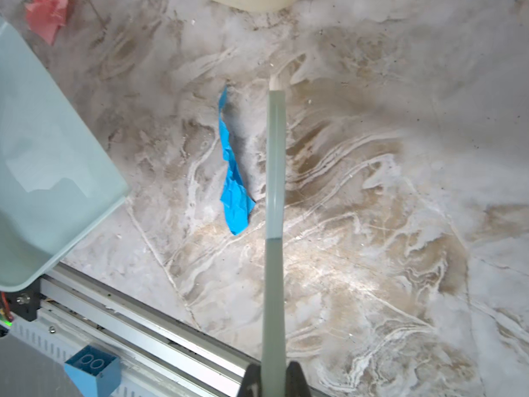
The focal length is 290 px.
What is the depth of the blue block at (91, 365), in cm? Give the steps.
Real size ≈ 6.1 cm
Opposite edges: (80, 350), (112, 392)
Size in the image = sqrt((112 - 80)^2 + (392 - 350)^2) = 53 px
Depth = focal length * real size / size in the image = 290 * 6.1 / 53 = 33.4 cm
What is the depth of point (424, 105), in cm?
20.0
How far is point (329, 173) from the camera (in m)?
0.229
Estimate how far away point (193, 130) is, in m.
0.258
